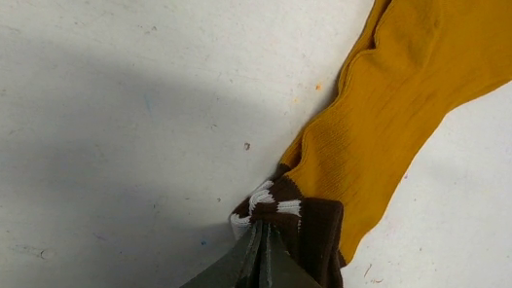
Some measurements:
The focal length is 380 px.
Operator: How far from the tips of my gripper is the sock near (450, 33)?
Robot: Approx. 15.6 cm.
